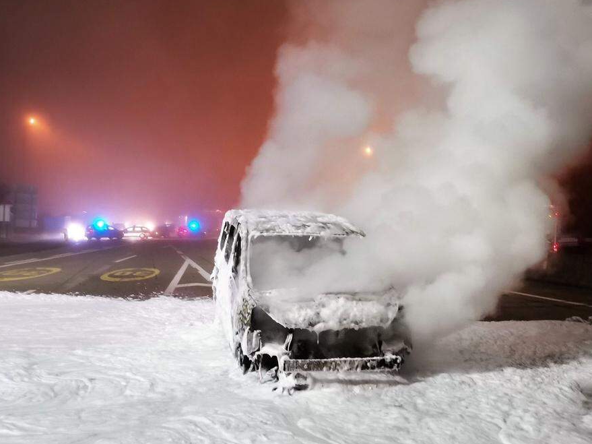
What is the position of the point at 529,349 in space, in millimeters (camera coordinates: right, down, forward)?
(3271, 1788, 7238)

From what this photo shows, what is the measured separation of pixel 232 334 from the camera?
627 centimetres

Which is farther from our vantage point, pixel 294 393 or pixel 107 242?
pixel 107 242

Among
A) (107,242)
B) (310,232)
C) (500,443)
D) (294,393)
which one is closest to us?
(500,443)

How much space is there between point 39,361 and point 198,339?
209cm

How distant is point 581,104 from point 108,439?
6.94 m

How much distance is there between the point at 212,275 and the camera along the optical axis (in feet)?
28.7

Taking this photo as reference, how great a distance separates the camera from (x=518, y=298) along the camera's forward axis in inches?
514

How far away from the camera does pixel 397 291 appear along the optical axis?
232 inches

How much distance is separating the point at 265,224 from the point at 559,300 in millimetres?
9424

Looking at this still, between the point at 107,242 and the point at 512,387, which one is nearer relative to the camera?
the point at 512,387

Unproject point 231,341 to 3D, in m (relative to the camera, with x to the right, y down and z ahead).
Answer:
(-0.77, 1.44, 6.41)

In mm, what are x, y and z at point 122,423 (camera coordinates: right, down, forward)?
(-1396, 1630, 4352)

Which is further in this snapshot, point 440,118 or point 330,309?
point 440,118

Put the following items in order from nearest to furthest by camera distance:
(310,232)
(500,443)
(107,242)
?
(500,443), (310,232), (107,242)

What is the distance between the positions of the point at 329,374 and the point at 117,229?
35.9 metres

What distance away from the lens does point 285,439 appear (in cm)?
407

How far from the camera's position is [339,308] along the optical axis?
5436mm

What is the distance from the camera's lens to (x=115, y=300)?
11.3 m

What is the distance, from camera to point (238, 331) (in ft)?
19.1

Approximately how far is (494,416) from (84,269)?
15.2 meters

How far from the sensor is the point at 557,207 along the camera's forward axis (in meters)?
19.4

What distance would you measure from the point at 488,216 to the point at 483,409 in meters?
2.91
